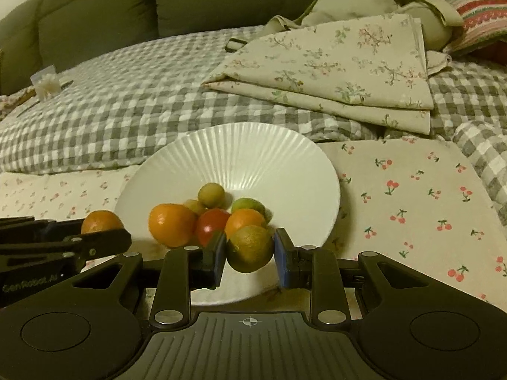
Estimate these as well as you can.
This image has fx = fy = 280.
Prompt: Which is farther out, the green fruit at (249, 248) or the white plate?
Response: The white plate.

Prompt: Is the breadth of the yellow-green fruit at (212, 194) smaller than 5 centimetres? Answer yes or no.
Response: Yes.

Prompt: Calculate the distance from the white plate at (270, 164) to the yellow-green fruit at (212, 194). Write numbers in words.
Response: Seven centimetres.

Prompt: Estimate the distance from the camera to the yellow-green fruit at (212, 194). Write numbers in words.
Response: Twenty-seven centimetres.

